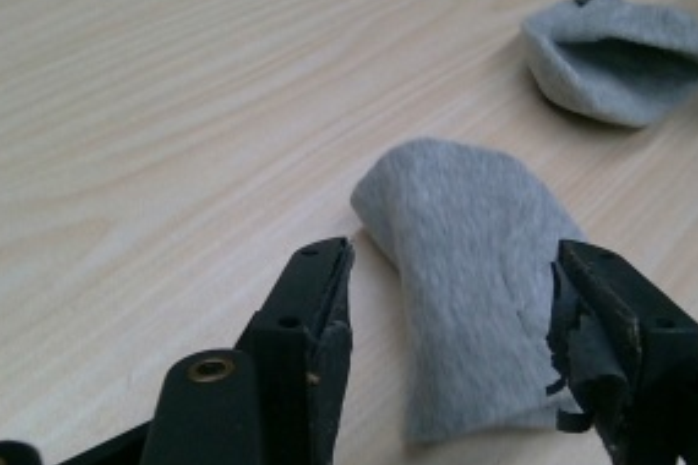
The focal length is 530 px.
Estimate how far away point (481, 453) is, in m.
0.14
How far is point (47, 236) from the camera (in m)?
0.16
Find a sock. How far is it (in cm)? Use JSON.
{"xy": [620, 55], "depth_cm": 22.8}
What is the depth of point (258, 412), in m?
0.06
